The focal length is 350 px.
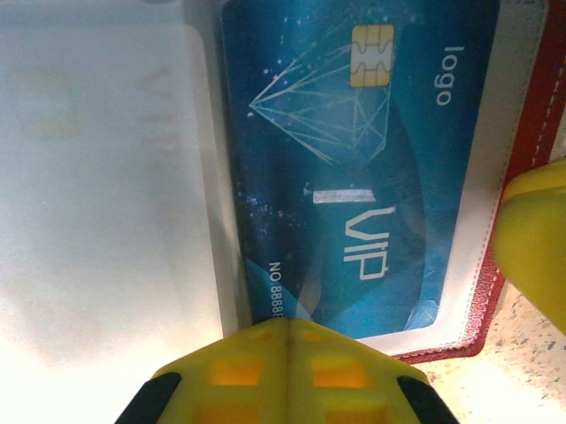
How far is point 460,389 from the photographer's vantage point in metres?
0.126

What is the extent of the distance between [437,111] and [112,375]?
4.14 inches

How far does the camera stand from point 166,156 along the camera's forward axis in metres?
0.068

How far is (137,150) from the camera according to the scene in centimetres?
6.7

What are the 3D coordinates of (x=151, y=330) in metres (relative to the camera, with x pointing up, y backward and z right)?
(-0.031, -0.090, -0.034)

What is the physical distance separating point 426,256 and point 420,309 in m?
0.018

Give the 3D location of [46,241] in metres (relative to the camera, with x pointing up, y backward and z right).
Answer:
(-0.006, -0.073, -0.051)

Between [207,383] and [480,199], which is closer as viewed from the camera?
[207,383]

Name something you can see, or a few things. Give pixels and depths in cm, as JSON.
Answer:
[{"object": "blue credit card", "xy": [354, 177], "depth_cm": 7.5}, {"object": "pale pocket", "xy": [106, 194], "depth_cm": 7.1}]

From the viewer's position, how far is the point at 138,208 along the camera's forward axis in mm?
73

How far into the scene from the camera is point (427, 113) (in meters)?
0.072

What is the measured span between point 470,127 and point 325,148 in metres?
0.034

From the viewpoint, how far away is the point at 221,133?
6.7 cm

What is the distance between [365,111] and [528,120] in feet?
0.135

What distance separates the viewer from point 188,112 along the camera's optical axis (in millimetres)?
64

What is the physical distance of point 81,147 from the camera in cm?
6.6
